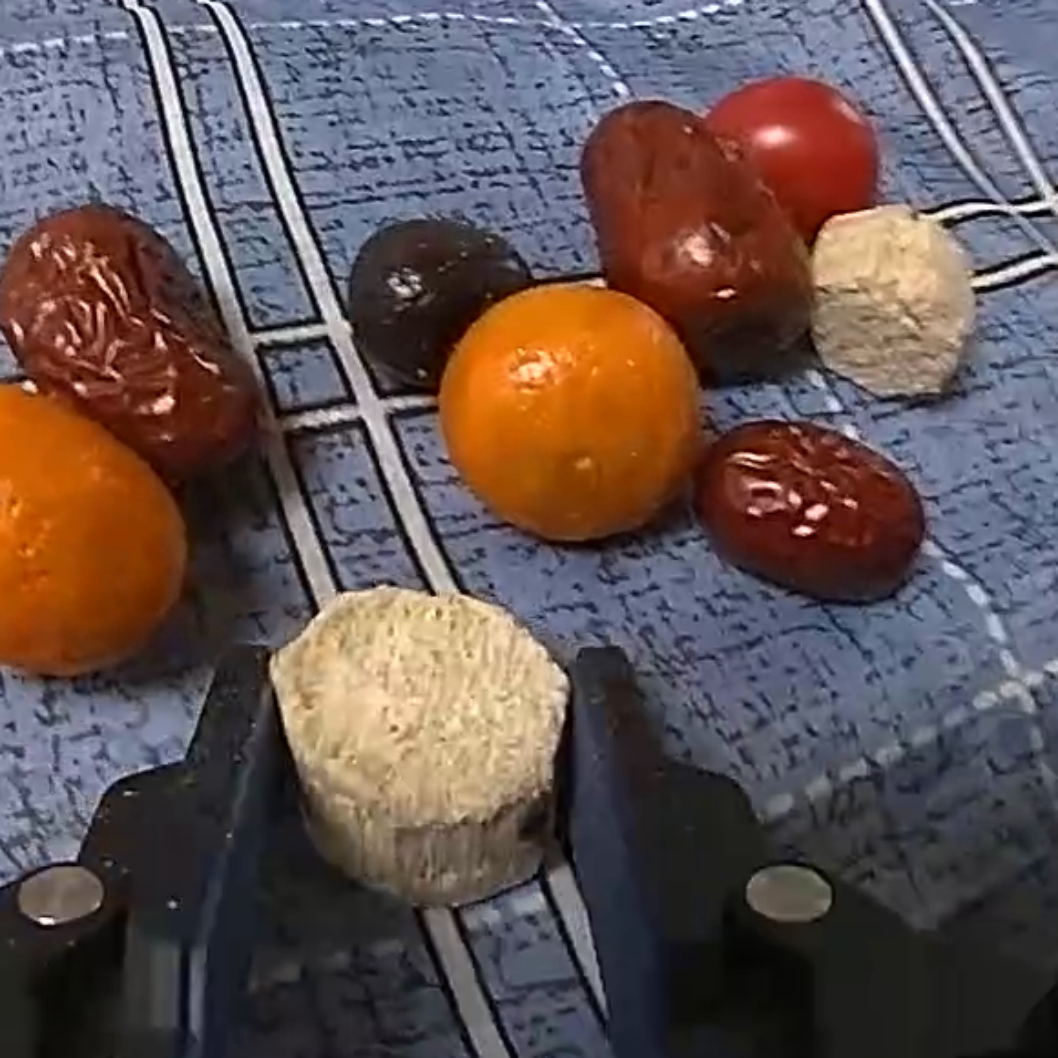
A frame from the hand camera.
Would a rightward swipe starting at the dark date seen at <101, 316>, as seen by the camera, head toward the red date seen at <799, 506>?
yes
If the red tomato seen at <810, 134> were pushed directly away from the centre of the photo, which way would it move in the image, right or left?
right
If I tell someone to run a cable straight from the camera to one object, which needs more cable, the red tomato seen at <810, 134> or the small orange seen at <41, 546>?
the red tomato
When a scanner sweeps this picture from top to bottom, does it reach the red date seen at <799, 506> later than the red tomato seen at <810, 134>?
yes
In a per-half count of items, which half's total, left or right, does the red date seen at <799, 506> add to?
right
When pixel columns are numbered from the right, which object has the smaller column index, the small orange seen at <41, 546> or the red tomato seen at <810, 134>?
the red tomato
